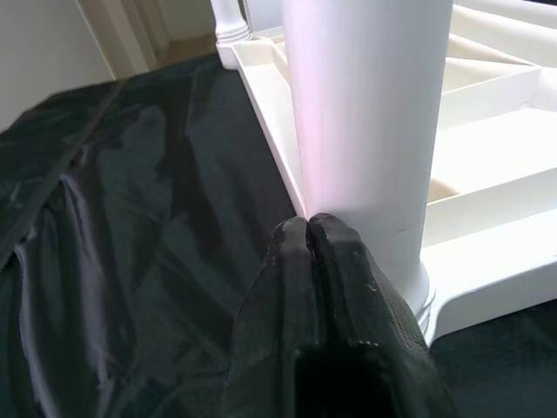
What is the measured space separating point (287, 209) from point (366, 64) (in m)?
0.185

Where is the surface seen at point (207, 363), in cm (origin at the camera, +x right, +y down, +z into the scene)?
(-3.9, 8.2, 18.7)

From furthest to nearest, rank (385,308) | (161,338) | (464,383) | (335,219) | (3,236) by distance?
(3,236) → (161,338) → (464,383) → (335,219) → (385,308)

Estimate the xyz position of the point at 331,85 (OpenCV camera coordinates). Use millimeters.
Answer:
(11, -28, 80)

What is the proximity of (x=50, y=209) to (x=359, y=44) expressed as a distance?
1.093ft

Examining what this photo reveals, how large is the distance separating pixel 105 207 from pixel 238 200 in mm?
123

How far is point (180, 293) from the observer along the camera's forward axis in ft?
0.735

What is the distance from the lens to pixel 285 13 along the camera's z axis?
0.080 m

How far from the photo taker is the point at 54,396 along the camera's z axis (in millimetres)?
190

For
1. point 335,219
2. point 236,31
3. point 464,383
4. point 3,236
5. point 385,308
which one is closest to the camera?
point 385,308

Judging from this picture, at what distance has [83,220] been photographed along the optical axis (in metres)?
0.299

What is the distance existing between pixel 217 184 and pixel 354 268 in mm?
248

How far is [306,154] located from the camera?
0.096 meters

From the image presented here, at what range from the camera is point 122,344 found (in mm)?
206

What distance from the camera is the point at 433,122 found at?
3.53 inches

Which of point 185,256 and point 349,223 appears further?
point 185,256

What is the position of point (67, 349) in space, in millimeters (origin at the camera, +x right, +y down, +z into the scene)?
(-127, 84, 210)

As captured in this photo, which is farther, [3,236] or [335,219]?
[3,236]

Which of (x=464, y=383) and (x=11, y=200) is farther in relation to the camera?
(x=11, y=200)

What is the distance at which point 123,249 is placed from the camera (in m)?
0.264

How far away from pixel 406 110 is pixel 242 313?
0.189ft

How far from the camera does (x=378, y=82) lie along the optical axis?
77mm
